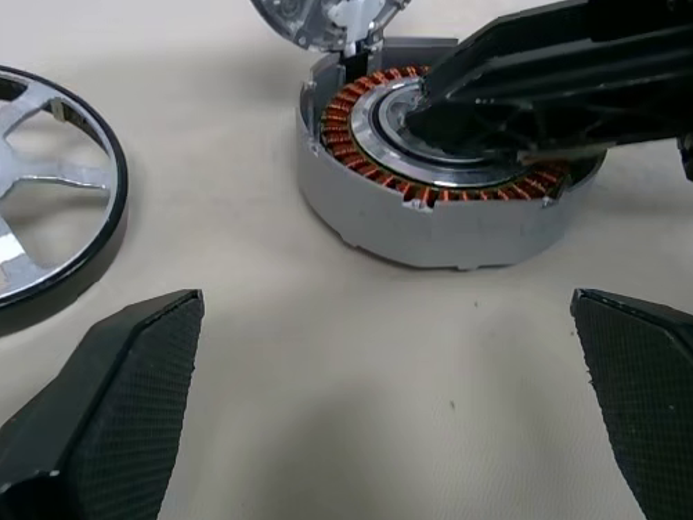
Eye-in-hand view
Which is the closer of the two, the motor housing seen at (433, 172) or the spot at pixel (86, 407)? spot at pixel (86, 407)
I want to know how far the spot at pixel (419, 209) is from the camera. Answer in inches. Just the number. 5.5
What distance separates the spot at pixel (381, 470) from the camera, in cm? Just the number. 11.9
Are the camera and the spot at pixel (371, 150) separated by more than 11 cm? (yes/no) yes
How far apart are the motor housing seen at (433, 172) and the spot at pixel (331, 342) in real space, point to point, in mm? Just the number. 56
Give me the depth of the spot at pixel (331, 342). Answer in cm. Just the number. 14.0
